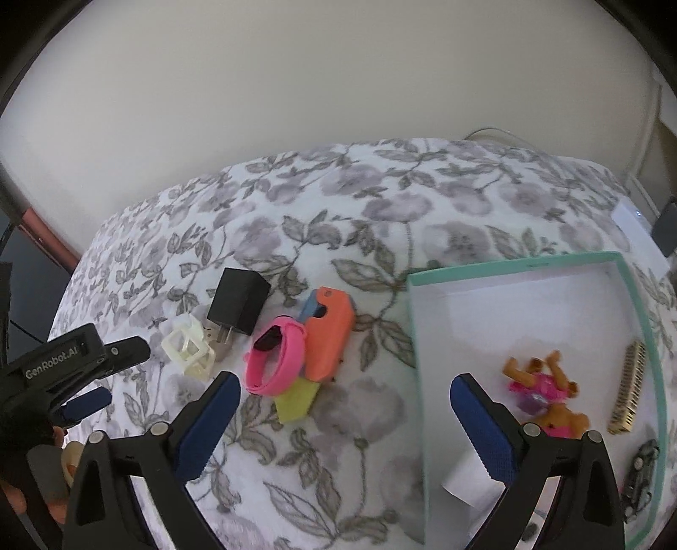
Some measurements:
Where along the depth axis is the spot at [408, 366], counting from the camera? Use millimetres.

About 176 millimetres

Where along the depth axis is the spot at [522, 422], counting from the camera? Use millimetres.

About 133 millimetres

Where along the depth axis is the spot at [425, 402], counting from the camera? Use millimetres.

About 158 millimetres

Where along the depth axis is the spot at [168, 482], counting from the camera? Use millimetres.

About 42 millimetres

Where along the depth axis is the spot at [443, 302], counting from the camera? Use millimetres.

About 189 millimetres

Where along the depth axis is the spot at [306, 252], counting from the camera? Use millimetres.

About 245 millimetres

